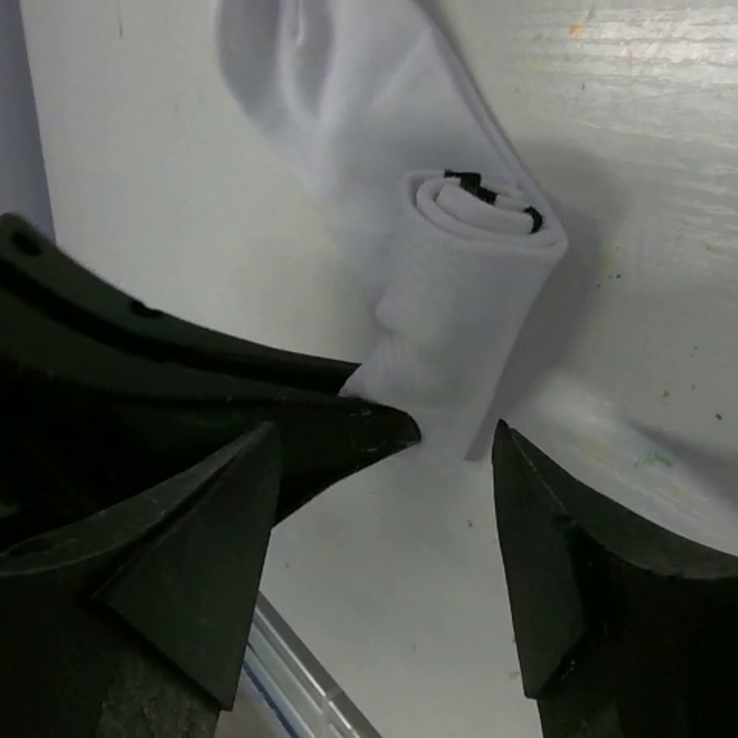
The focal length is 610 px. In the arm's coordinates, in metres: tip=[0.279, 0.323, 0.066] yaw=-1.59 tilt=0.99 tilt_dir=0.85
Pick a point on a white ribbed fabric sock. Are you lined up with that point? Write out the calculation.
White ribbed fabric sock: pixel (354, 85)
Spot straight below the gripper: (486, 405)
Gap right in the image ≈ -0.078 m
Gap up in the image ≈ 0.093 m
Image right, in the arm's axes = (cos(yaw), sin(yaw)) = (cos(-1.59), sin(-1.59)) = (-0.019, -1.000)
Image up, in the arm's axes = (-sin(yaw), cos(yaw)) = (1.000, -0.019)
Move = gap right · image right + gap up · image up = -0.078 · (-0.019, -1.000) + 0.093 · (1.000, -0.019) = (0.094, 0.076) m
New position = tip + move = (0.279, 0.323) + (0.094, 0.076) = (0.373, 0.399) m
Length of the move = √(0.094² + 0.076²) = 0.121 m
Lined up (within 0.02 m)? 0.121 ≥ 0.02, so no
